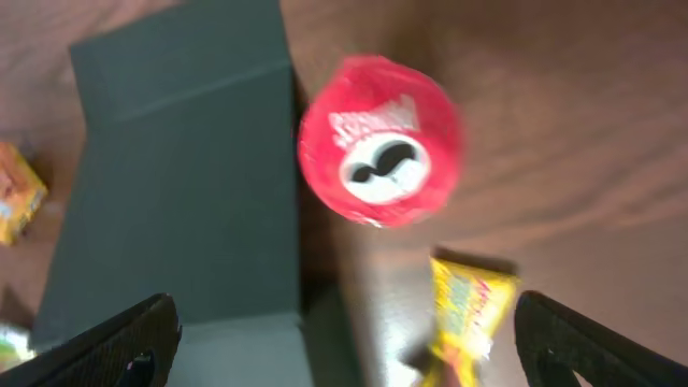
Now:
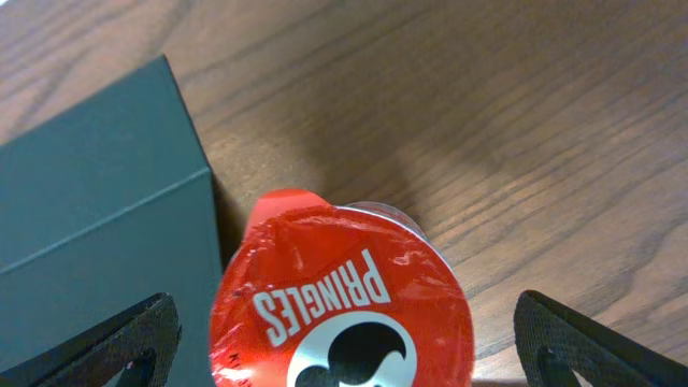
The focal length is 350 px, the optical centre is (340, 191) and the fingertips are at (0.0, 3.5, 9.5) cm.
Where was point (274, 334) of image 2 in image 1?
[339, 138]
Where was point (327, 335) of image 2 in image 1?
[372, 144]
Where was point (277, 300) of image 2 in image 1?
[344, 118]
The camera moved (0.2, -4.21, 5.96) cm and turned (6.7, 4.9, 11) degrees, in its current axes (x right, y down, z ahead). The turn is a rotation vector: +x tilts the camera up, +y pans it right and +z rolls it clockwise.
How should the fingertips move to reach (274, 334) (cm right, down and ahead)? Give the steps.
In image 1: (339, 138)
Lens distortion: small
Without the rotation = (339, 138) rotated by (-6.7, -4.9, -11) degrees = (303, 183)
Disparity in y = 183 - 334 = -151 px
Pixels from centre = 183 - 191 = -8 px
Depth = (focal length * move down - pixels from centre * move ahead) / disparity = (350 * (-4.21) - (-8) * 5.96) / (-151) = (-1473.5 - (-47.68)) / (-151) = -1425.82 / (-151) = 9.4 cm
Right of the camera = (x - centre x) * depth / focal length = (274 - 340) * 9.4 / 350 = -1.8 cm
Down from the camera = (y - centre y) * depth / focal length = (334 - 191) * 9.4 / 350 = 3.8 cm
From the fingertips = (right, down, depth) - fingertips = (-1.8, 3.8, 9.4) - (0.0, 3.5, 9.5) = (-1.8, 0.3, -0.1) cm
Would closing now pinch that exact spot? yes
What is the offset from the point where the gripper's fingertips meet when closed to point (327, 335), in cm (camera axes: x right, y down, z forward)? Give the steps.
In image 1: (372, 144)
Lens distortion: small
Without the rotation = (372, 144) rotated by (-6.7, -4.9, -11) degrees = (336, 183)
Disparity in y = 183 - 335 = -152 px
Pixels from centre = 183 - 191 = -8 px
Depth = (focal length * move down - pixels from centre * move ahead) / disparity = (350 * (-4.21) - (-8) * 5.96) / (-152) = (-1473.5 - (-47.68)) / (-152) = -1425.82 / (-152) = 9.4 cm
Right of the camera = (x - centre x) * depth / focal length = (327 - 340) * 9.4 / 350 = -0.3 cm
Down from the camera = (y - centre y) * depth / focal length = (335 - 191) * 9.4 / 350 = 3.9 cm
From the fingertips = (right, down, depth) - fingertips = (-0.3, 3.9, 9.4) - (0.0, 3.5, 9.5) = (-0.3, 0.4, -0.1) cm
Would closing now pinch that exact spot? yes
